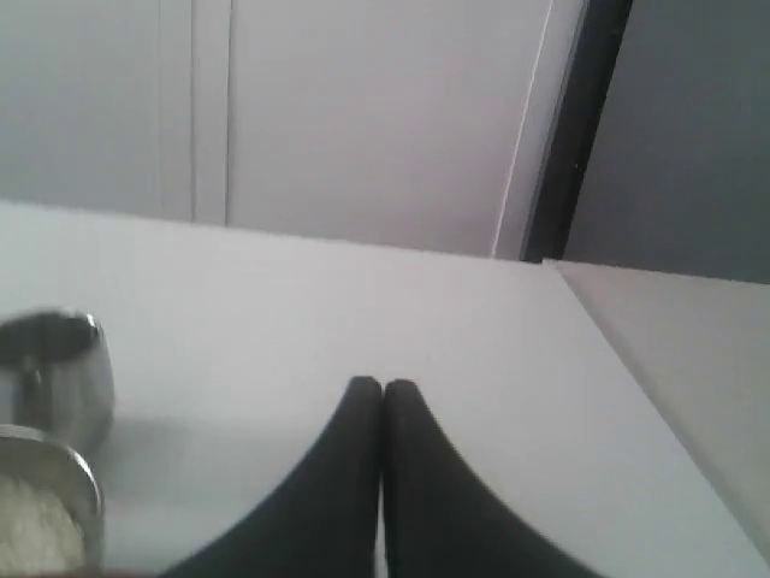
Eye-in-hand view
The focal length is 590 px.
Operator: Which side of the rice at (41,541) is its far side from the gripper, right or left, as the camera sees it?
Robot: left
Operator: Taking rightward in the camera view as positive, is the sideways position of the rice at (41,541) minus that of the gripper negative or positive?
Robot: negative
